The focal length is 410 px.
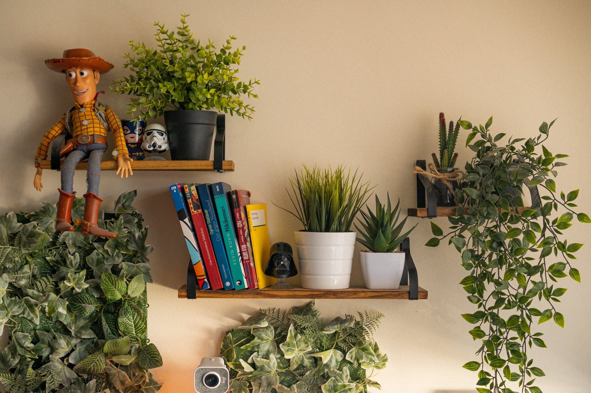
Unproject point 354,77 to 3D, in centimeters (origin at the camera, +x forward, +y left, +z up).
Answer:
(121, -17, 35)

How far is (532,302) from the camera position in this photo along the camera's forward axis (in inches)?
46.7

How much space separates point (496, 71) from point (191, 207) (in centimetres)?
96

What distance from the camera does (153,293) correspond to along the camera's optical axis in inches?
47.2

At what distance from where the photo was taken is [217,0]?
1.21 meters

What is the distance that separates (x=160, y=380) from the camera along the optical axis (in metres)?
1.19

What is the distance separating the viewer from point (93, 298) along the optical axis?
1.12 metres

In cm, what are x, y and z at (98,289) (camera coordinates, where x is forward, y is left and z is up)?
(113, 54, -26)

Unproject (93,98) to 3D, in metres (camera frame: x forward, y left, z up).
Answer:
(1.12, 0.55, 0.27)

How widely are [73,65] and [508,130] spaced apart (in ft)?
4.01

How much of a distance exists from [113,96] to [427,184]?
3.05 feet

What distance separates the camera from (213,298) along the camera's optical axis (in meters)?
1.18

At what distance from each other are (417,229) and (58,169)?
1.00 metres

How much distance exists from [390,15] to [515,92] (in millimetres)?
432

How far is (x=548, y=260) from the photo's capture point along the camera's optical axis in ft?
3.87

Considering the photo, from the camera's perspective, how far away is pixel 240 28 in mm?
1204

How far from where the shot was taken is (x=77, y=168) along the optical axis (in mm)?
1088

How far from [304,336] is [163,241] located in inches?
19.2
